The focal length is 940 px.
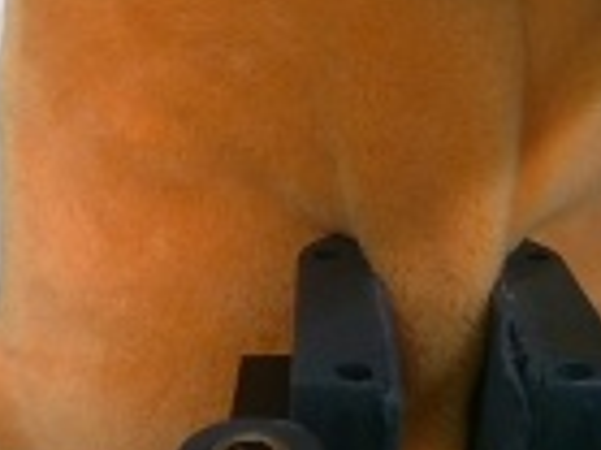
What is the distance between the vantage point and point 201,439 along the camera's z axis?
2.82 inches

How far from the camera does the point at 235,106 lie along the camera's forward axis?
9.5 cm

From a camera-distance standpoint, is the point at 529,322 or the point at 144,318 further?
the point at 144,318

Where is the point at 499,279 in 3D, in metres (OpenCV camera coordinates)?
(0.020, 0.005, 0.093)

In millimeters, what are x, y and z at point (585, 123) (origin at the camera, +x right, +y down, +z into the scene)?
(29, -10, 94)

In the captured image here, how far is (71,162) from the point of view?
10.2 centimetres

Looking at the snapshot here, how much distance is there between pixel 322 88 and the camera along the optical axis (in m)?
0.09

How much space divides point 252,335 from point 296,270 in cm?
1.3

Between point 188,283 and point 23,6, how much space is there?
33 mm

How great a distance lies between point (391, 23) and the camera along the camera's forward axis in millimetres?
100

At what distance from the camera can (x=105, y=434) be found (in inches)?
4.49

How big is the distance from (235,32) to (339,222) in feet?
0.07

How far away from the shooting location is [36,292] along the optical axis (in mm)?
111

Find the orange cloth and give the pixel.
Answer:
[291, 71]

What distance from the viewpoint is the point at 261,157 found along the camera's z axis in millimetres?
97
